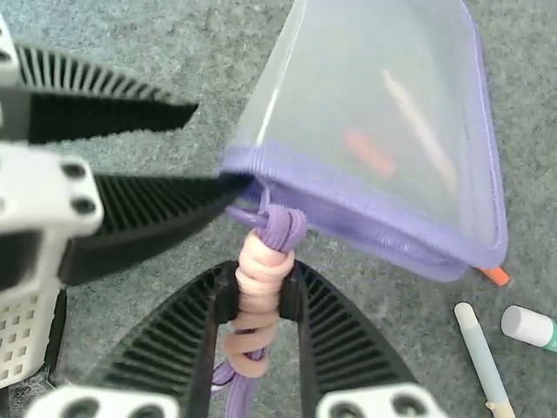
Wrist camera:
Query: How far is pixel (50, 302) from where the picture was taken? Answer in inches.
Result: ~9.7 in.
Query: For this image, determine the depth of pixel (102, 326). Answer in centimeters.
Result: ~25.8 cm.
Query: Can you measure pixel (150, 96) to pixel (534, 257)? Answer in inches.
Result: ~10.1 in.
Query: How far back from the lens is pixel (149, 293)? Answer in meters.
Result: ~0.259 m.
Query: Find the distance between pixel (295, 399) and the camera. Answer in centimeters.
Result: ~25.0 cm.
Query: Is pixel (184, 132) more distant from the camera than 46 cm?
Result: Nope.
